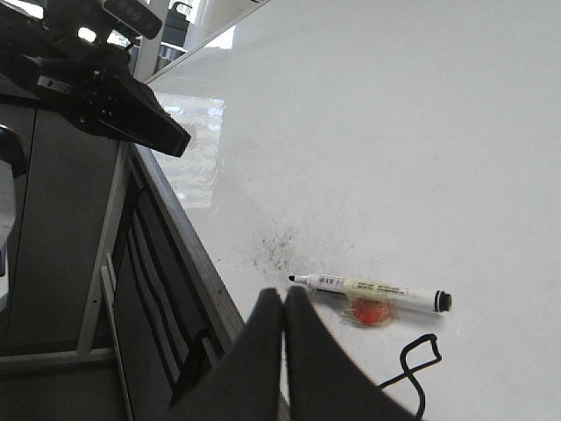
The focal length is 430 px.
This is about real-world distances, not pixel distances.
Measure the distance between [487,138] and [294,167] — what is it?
0.209 metres

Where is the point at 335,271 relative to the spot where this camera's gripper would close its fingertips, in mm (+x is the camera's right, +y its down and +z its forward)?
(46, 32, 273)

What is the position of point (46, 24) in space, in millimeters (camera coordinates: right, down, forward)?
(-192, -143, 349)

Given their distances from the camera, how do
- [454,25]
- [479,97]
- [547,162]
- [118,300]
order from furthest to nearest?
[118,300] → [454,25] → [479,97] → [547,162]

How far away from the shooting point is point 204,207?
538 mm

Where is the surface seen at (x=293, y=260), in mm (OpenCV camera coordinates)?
(9, 57, 419)

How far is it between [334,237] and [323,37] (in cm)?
40.2

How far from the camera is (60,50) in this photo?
323 millimetres

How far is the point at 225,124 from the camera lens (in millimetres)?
657

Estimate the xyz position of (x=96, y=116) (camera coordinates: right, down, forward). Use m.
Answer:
(-0.142, -0.065, 0.328)

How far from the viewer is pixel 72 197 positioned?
102.2 centimetres

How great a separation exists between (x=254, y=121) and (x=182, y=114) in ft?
0.589

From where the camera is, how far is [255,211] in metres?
0.491

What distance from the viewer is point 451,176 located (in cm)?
39.6

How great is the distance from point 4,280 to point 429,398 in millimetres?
452

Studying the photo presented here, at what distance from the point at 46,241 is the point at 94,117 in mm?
849

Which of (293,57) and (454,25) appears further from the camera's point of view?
(293,57)

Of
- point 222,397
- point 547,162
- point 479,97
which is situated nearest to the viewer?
point 222,397

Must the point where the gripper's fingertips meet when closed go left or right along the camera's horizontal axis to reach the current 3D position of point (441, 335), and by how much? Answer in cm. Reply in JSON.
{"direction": "right", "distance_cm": 11.3}

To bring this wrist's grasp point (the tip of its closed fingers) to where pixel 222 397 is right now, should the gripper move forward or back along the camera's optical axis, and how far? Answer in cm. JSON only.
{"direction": "back", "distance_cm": 5.1}

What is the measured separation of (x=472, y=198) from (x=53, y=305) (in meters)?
1.116

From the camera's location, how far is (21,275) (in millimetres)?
1053

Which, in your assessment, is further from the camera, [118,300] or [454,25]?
[118,300]

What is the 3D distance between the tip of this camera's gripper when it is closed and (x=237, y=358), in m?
0.040

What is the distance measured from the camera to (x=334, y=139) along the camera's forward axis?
513 millimetres

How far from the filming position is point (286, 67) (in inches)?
26.83

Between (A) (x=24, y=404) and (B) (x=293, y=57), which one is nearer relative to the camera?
(B) (x=293, y=57)
